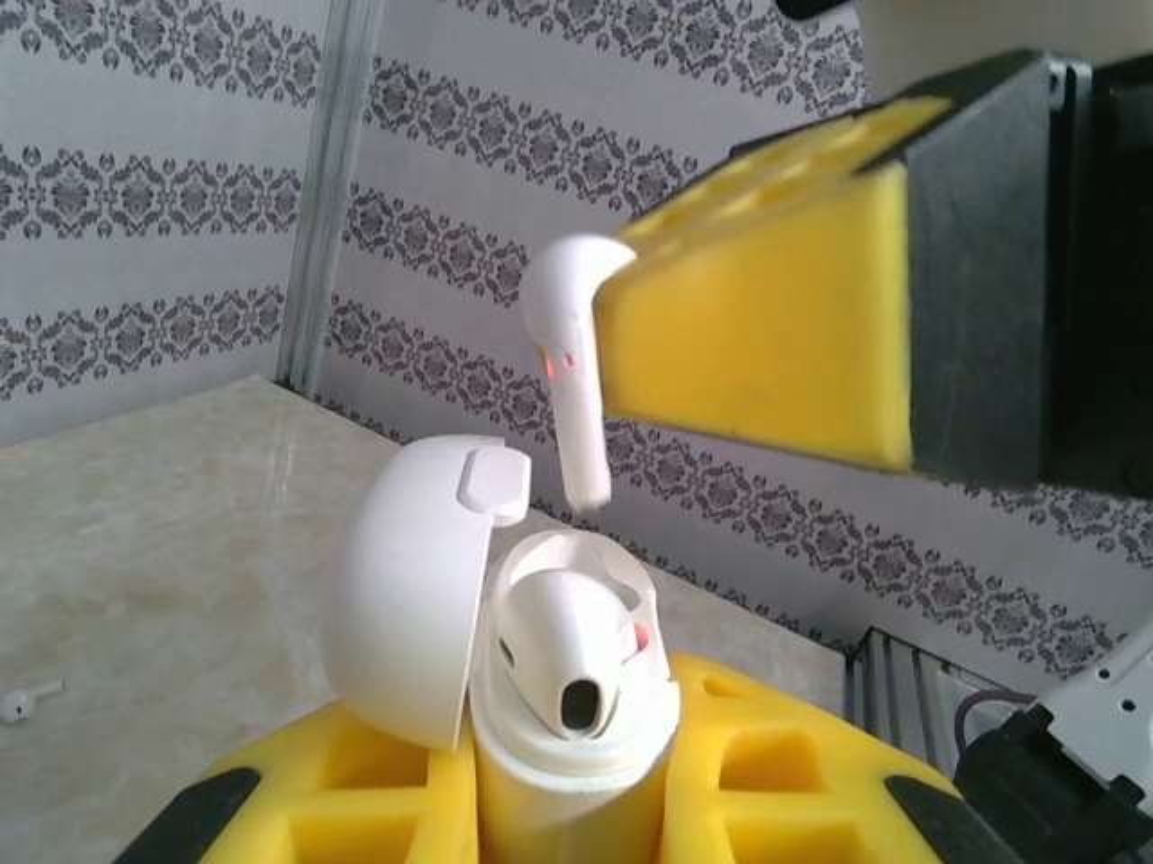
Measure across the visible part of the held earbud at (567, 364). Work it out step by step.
Physical size: about 2.8 cm
Edge pixels: (558, 456), (581, 234)
Size in the image = sqrt((581 - 558)^2 + (456 - 234)^2) = 223 px
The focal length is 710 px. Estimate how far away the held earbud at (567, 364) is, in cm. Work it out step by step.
Depth = focal length * physical size / size in the image = 710 * 2.8 / 223 = 8.9 cm
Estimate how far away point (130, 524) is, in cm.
53.8
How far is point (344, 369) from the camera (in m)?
0.875
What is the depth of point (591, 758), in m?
0.062
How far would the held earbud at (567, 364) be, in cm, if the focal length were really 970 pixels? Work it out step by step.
Depth = focal length * physical size / size in the image = 970 * 2.8 / 223 = 12.2 cm
